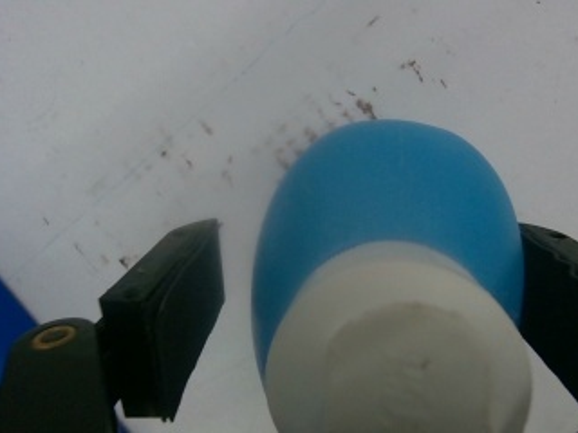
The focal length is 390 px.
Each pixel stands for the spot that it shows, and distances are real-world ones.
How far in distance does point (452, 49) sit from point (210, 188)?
160 mm

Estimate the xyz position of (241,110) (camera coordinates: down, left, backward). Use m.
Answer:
(-0.062, 0.027, -0.231)

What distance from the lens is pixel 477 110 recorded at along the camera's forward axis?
0.209 metres

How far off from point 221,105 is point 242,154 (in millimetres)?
31

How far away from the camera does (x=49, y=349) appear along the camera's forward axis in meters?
0.066

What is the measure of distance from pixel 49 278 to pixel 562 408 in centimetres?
33.9

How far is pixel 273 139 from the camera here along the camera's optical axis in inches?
9.08

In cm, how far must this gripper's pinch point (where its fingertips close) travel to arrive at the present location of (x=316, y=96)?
13.4

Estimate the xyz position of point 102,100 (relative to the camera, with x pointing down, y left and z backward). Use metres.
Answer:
(-0.070, 0.112, -0.244)

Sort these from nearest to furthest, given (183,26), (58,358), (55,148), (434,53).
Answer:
(58,358) < (434,53) < (183,26) < (55,148)

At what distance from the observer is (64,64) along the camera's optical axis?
0.802ft

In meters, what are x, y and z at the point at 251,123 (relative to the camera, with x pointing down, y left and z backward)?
(-0.054, 0.021, -0.231)

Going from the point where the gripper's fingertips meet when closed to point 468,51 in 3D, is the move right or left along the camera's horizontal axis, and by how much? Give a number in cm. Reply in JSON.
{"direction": "right", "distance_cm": 7.8}

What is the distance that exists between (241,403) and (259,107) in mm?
192

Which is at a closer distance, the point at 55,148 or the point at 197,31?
the point at 197,31

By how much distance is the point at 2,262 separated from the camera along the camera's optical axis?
27.4 centimetres

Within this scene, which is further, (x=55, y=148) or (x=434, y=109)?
(x=55, y=148)

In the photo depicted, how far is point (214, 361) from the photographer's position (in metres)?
0.261

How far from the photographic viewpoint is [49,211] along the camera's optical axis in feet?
0.861

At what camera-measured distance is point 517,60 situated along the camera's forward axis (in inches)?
7.93

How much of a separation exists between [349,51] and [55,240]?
22.0 centimetres

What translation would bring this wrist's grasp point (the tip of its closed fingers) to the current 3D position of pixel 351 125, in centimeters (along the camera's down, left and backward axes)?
(-5.9, -1.6, -11.1)

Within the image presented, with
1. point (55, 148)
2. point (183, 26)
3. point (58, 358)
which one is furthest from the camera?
point (55, 148)

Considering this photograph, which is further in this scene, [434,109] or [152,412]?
[434,109]

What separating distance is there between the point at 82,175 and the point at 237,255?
11.0 cm

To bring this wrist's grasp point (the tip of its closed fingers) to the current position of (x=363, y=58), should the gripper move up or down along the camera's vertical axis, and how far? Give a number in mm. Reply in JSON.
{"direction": "up", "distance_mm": 95}

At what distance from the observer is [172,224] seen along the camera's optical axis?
25.0cm
